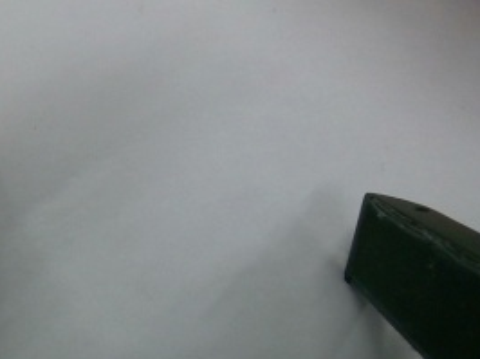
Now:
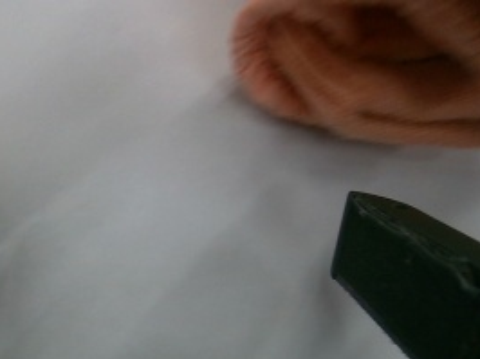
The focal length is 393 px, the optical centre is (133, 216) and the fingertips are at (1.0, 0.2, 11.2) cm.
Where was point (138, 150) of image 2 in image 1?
[158, 135]
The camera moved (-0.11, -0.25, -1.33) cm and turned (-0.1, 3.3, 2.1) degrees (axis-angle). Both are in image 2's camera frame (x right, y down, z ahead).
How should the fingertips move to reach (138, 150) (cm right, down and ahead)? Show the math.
Match in image 1: (158, 135)
Lens distortion: small
With the camera's turn undone = (158, 135) rotated by (0.1, -3.3, -2.1) degrees = (132, 134)
Parallax in y = 134 - 150 = -16 px
Pixels from centre = 134 - 216 = -82 px
Depth = (focal length · move down - pixels from centre · move ahead) / parallax = (393 · (-0.25) - (-82) · (-1.33)) / (-16) = (-98.25 - 109.06) / (-16) = -207.31 / (-16) = 13.0 cm
Right of the camera = (x - centre x) · depth / focal length = (138 - 133) · 13.0 / 393 = 0.2 cm
Down from the camera = (y - centre y) · depth / focal length = (150 - 216) · 13.0 / 393 = -2.2 cm
Offset = (right, down, depth) - fingertips = (0.2, -2.2, 13.0) - (1.0, 0.2, 11.2) = (-0.8, -2.4, 1.8) cm
Between the fingers? no
